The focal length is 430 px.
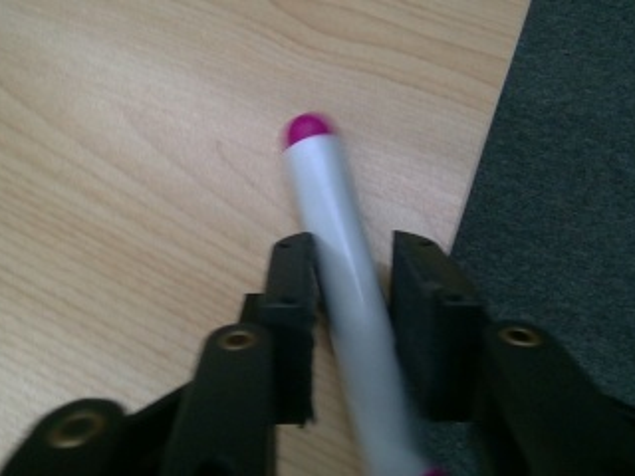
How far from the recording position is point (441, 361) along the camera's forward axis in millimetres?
72

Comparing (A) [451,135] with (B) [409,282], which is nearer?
(B) [409,282]

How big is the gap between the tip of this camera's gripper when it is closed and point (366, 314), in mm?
27

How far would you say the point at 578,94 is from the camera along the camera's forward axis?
0.679 metres

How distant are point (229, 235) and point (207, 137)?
0.103ft

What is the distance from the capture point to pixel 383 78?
5.21 inches

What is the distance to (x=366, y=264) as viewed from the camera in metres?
0.092

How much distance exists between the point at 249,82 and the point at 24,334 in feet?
0.313

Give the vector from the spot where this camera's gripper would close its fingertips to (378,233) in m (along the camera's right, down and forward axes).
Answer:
(0.008, -0.008, 0.006)

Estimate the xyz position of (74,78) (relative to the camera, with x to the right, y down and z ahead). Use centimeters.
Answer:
(-7.7, -5.1, 13.5)

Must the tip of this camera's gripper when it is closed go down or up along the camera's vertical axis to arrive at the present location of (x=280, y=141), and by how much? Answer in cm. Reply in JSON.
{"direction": "up", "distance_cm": 3.5}

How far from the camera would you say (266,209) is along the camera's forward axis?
12.1 centimetres

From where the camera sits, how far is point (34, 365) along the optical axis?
11.1cm

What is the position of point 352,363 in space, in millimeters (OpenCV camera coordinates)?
(7, 25, 85)

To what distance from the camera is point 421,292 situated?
0.244 feet

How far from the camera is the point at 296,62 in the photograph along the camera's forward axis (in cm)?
13.5

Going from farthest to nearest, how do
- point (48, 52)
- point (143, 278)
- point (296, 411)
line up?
1. point (48, 52)
2. point (143, 278)
3. point (296, 411)

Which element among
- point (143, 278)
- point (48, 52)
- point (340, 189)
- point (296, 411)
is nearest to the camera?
point (296, 411)

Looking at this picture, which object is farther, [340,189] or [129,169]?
[129,169]

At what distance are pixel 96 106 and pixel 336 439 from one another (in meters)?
0.119

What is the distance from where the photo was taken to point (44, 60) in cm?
13.8

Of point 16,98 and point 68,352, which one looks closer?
point 68,352

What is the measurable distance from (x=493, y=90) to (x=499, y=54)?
0.013 metres

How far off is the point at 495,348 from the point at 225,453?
0.135 feet

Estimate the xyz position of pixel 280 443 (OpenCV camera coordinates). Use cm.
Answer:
(-0.9, 5.0, 10.4)

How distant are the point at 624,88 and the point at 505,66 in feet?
2.418

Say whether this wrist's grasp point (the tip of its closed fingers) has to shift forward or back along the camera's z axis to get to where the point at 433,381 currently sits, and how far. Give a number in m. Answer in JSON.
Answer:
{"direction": "back", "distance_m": 0.040}
